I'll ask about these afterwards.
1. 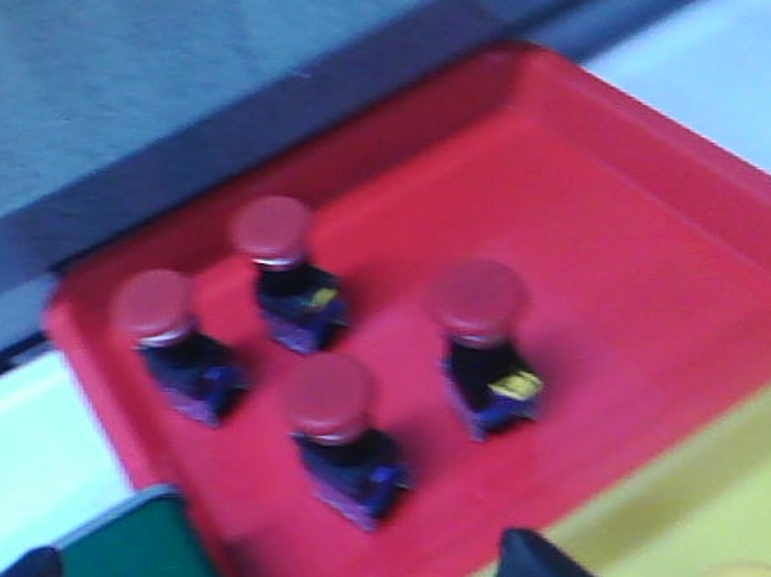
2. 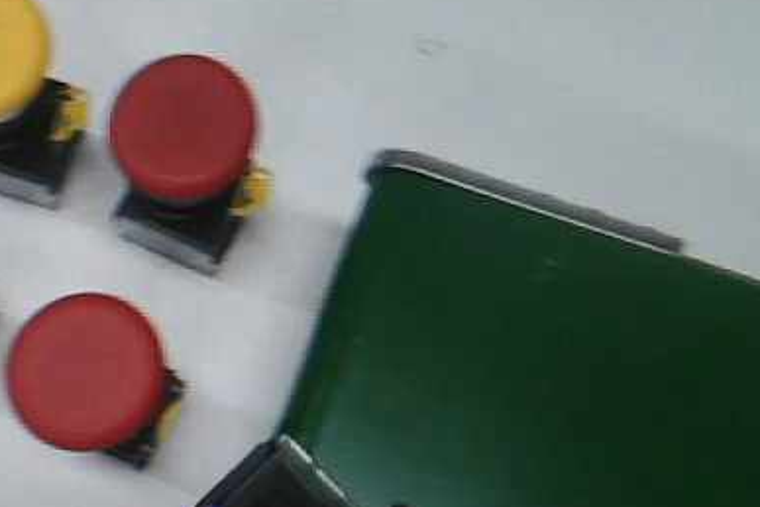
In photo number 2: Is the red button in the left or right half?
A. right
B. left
B
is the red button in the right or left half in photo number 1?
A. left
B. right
A
